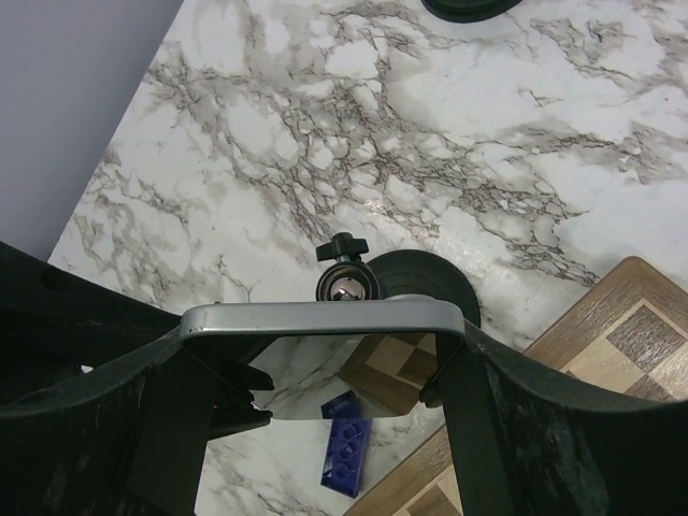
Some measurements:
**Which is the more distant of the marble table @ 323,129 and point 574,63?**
It would be the marble table @ 323,129.

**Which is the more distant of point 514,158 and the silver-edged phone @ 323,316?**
It would be point 514,158.

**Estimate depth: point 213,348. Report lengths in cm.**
Around 11.0 cm.

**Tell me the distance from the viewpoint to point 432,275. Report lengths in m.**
About 0.332 m.

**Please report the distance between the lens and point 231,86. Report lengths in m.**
Roughly 0.462 m from the viewpoint.

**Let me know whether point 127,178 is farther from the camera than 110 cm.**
no

